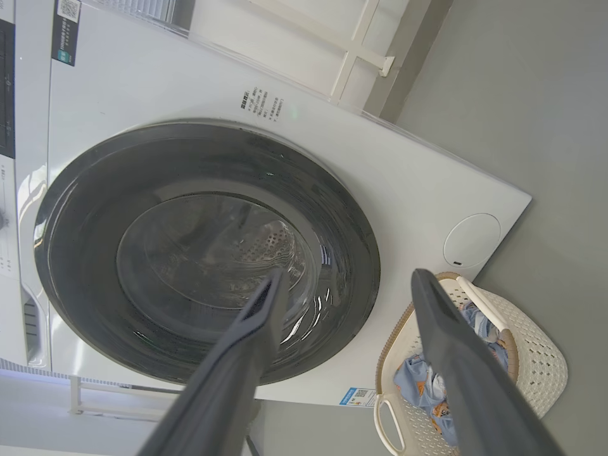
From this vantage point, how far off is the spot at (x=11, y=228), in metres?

~0.431 m

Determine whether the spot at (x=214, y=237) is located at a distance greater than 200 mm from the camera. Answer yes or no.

yes

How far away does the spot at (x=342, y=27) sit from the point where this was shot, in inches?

~43.6 in

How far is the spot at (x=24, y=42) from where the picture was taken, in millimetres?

~333 mm

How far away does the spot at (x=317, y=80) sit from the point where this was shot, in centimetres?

~118.7 cm

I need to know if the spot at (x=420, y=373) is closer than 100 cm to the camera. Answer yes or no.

yes

